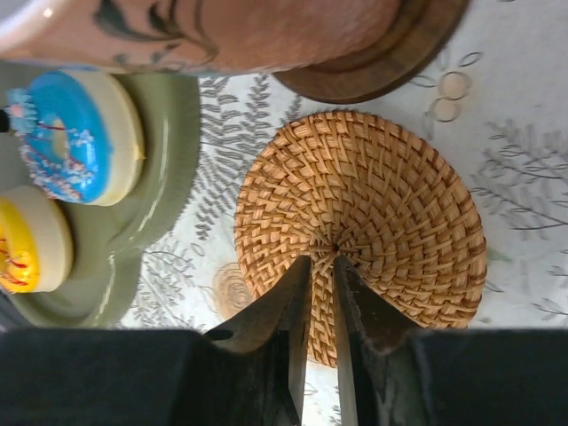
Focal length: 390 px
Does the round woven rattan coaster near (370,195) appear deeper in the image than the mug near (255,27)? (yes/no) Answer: Yes
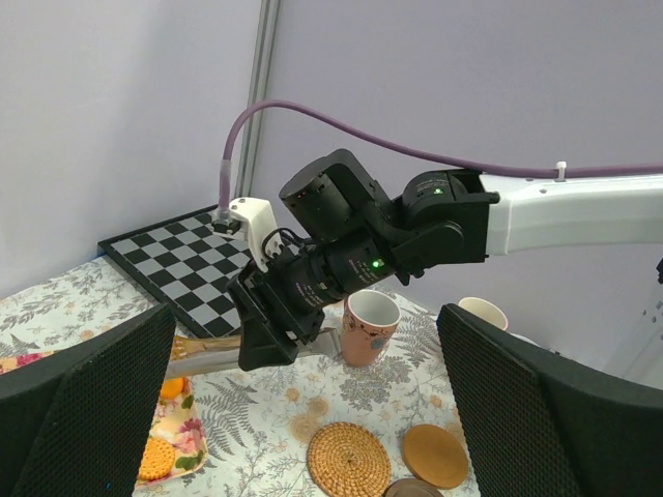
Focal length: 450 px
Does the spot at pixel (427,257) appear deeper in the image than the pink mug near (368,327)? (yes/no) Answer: No
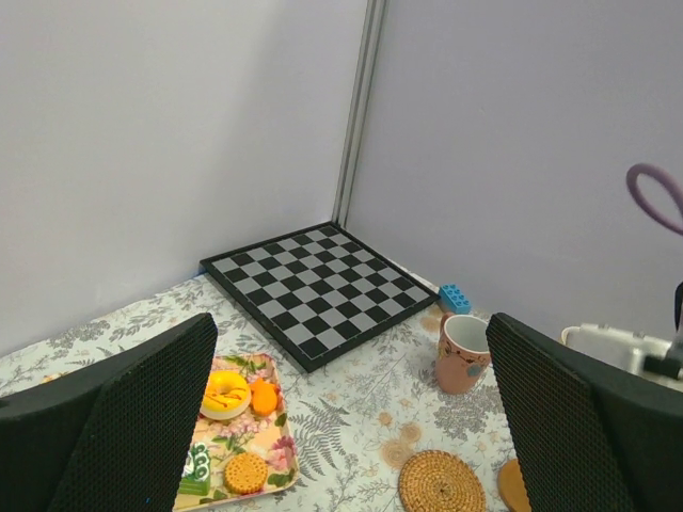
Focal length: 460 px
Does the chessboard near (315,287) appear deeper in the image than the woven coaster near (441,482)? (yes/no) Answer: Yes
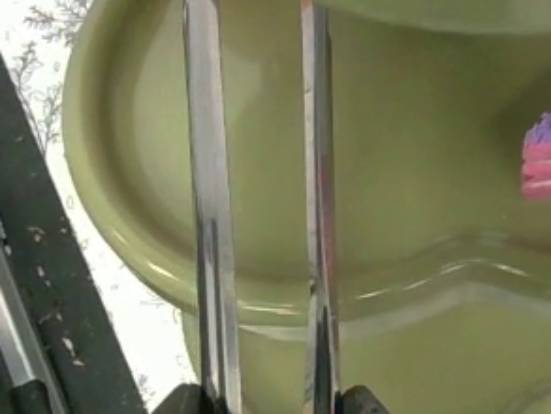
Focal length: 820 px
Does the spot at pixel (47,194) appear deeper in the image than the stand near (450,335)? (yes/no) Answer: Yes
